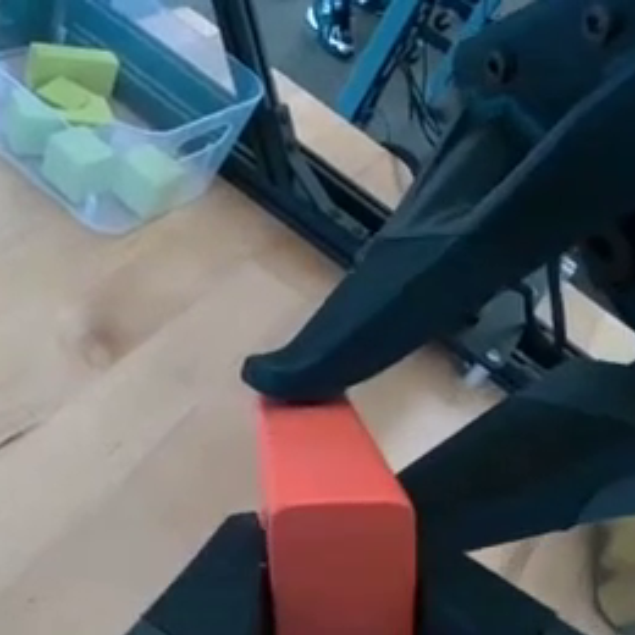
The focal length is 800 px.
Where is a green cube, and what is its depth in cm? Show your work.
Position in the image: (76, 167)
Edges: (52, 137), (104, 189)
Size in the image = sqrt((104 - 52)^2 + (189 - 137)^2) = 74 px
Real size: about 4.2 cm
Distance from the camera = focal length * real size / size in the image = 800 * 4.2 / 74 = 45.4 cm
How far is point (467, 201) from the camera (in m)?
0.14
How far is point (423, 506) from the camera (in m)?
0.13
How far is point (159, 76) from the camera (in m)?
0.56
